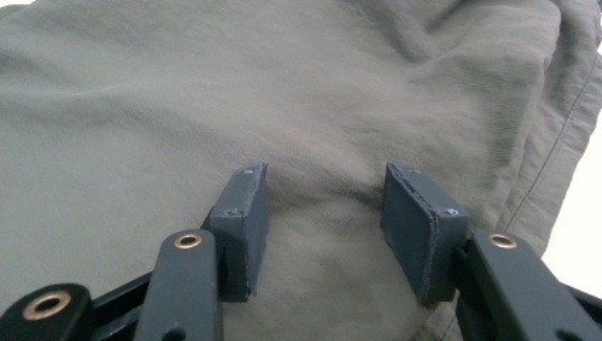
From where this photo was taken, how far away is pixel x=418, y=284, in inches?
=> It's roughly 3.0 in from the lens.
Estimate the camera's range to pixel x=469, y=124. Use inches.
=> It's 4.6 in away.
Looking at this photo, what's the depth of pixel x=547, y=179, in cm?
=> It's about 10.6 cm away.
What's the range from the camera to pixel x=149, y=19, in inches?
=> Estimated at 6.2 in.
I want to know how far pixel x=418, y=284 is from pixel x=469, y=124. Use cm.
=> I'd say 7.0 cm.
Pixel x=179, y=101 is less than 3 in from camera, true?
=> no
